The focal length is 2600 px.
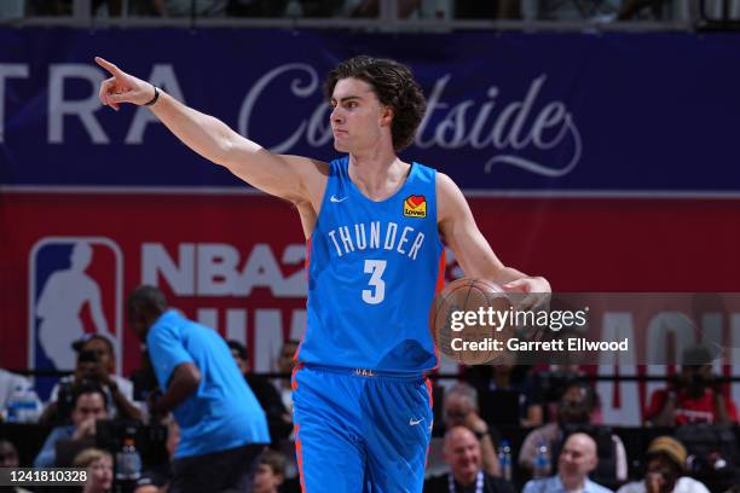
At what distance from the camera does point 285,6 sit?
20.9m

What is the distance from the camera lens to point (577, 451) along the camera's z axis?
1634cm

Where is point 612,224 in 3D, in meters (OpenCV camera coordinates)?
(1.90, -0.18, 20.37)

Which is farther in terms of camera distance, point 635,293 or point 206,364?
point 635,293

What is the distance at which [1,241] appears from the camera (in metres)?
20.1

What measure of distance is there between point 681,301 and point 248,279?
3336mm

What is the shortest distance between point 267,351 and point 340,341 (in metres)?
10.5

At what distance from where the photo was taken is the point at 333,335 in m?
9.54

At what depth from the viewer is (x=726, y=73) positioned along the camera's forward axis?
20351mm

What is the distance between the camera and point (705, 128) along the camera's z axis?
2043 cm

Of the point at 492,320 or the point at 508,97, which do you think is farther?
the point at 508,97

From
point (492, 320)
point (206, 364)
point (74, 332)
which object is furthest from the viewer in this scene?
point (74, 332)

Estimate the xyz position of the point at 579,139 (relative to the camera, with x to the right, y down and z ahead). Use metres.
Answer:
(1.64, -0.84, 20.31)

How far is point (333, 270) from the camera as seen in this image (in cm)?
960

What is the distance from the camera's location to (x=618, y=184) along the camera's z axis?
20.3 metres

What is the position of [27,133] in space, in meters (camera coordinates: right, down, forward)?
(-2.64, -0.87, 20.04)

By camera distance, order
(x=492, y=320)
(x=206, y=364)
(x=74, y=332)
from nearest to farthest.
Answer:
(x=492, y=320), (x=206, y=364), (x=74, y=332)

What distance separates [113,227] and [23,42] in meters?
1.59

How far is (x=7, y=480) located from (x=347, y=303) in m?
2.89

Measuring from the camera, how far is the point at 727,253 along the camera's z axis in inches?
802

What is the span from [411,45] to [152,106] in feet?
35.0

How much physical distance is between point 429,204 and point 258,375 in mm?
8882
